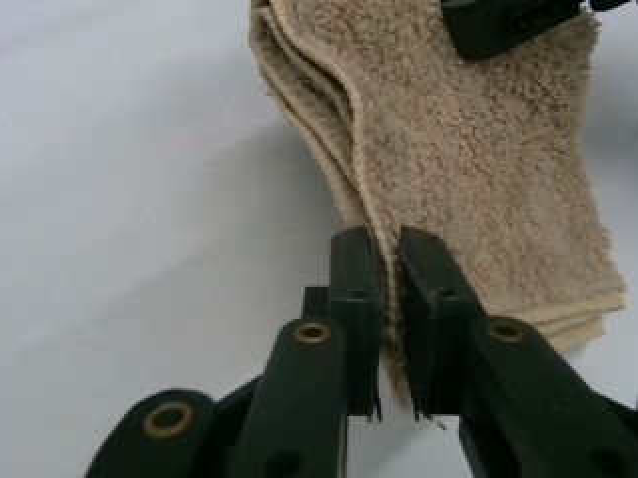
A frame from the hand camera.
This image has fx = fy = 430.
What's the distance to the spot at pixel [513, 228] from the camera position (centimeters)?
12.0 centimeters.

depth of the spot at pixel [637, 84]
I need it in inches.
9.1 inches.

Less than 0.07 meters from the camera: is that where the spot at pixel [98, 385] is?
No.

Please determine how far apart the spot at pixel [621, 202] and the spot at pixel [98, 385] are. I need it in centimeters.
22.5 centimeters.

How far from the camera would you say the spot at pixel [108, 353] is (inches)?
5.4 inches.

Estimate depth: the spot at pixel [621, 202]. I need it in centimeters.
19.4 centimeters.

